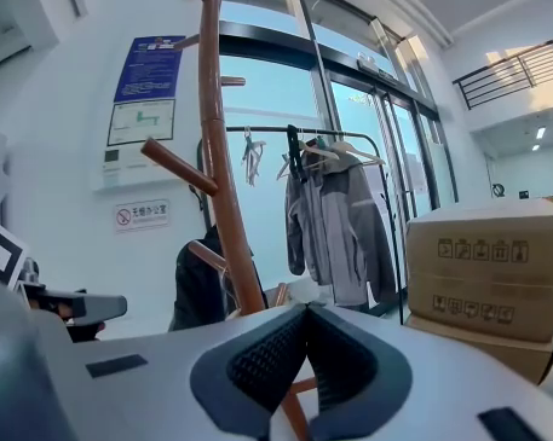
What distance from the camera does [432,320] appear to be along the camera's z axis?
12.53 inches

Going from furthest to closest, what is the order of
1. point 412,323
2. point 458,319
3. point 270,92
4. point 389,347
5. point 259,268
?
point 270,92, point 259,268, point 412,323, point 458,319, point 389,347

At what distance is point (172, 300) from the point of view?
2.347ft

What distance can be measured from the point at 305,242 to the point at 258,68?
4.639ft

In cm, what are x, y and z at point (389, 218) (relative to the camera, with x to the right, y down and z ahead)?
(70.4, -1.0, 100.9)

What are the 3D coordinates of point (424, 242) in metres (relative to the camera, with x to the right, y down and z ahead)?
(0.337, 0.055, 0.336)

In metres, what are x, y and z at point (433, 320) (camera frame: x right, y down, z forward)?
(0.374, 0.259, 0.316)

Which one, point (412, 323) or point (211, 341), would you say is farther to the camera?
point (412, 323)

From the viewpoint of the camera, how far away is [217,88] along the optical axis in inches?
8.44

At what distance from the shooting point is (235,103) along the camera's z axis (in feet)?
3.77

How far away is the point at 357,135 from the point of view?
97.5 cm

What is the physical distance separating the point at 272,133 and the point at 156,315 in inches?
38.43

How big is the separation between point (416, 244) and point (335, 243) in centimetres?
51.4

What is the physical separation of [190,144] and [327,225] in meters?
0.73

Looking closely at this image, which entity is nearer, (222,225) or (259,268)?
(222,225)

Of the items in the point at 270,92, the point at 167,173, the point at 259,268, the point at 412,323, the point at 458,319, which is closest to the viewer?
the point at 458,319

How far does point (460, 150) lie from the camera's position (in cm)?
200.4

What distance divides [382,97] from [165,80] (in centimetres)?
211.8

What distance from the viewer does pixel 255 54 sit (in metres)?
1.19

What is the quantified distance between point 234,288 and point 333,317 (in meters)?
0.17

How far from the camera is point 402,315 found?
105.4cm

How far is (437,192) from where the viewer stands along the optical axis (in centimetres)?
186.7
